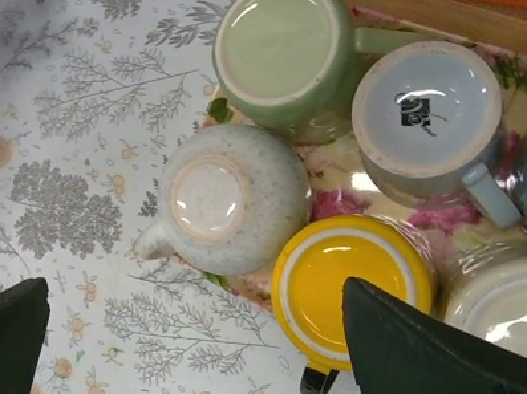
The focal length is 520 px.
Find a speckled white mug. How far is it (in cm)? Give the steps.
Pixel: (234, 186)
Endpoints: (206, 271), (261, 131)
Apparent size = √((261 - 206)² + (271 - 131)²) = 150 px
Actual size ≈ 9.2 cm
Depth = focal length · actual size / apparent size = 520 · 9.2 / 150 = 31.9 cm
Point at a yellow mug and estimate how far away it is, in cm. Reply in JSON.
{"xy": [381, 252], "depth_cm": 26.3}
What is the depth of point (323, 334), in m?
0.27
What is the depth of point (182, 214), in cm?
31.2
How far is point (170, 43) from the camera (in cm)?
41.9
